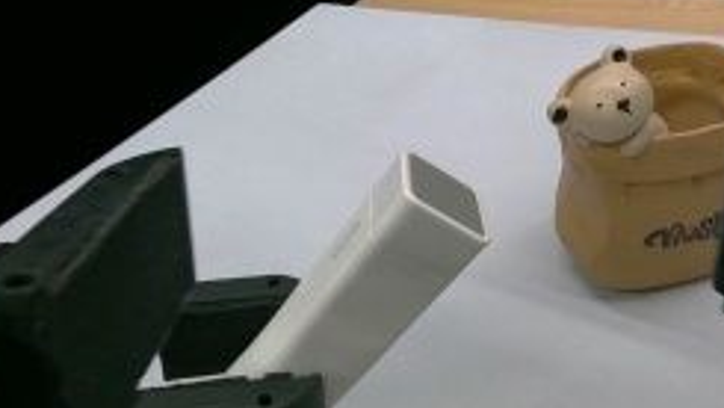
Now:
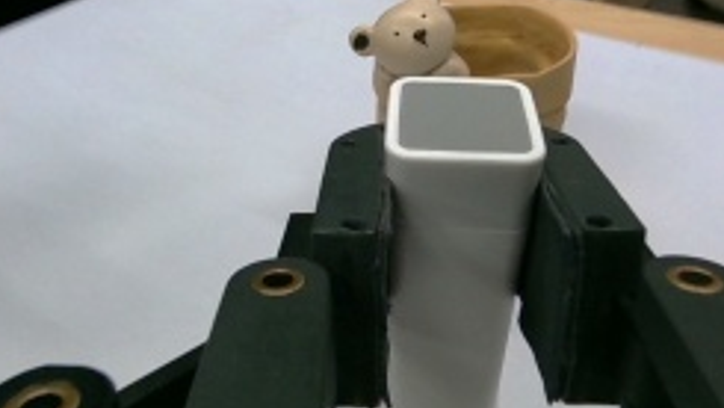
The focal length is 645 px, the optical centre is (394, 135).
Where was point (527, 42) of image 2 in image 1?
[705, 78]
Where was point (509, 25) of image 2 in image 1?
[684, 62]
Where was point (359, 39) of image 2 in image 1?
[558, 114]
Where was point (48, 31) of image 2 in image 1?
[205, 108]
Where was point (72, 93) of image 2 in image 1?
[245, 169]
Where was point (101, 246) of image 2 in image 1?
hidden
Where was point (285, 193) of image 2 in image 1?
hidden
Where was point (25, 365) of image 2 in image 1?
out of view
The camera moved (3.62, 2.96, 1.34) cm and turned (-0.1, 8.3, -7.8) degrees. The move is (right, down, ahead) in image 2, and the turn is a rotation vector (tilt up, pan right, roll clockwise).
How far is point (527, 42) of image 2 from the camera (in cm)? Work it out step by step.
In image 1: (705, 78)
Lens distortion: small
Without the rotation = (705, 78) rotated by (0.1, -8.3, 7.8) degrees = (601, 114)
Shift in x = 601 - 527 = 74 px
Pixels from centre = 601 - 394 = 207 px
Depth = (focal length * move right - pixels from centre * move ahead) / shift = (645 * 3.62 - 207 * 1.34) / 74 = (2334.9 - 277.38) / 74 = 2057.52 / 74 = 27.8 cm
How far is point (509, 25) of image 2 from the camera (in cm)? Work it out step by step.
In image 1: (684, 62)
Lens distortion: small
Without the rotation = (684, 62) rotated by (0.1, -8.3, 7.8) degrees = (585, 97)
Shift in x = 585 - 509 = 76 px
Pixels from centre = 585 - 394 = 191 px
Depth = (focal length * move right - pixels from centre * move ahead) / shift = (645 * 3.62 - 191 * 1.34) / 76 = (2334.9 - 255.94) / 76 = 2078.96 / 76 = 27.4 cm
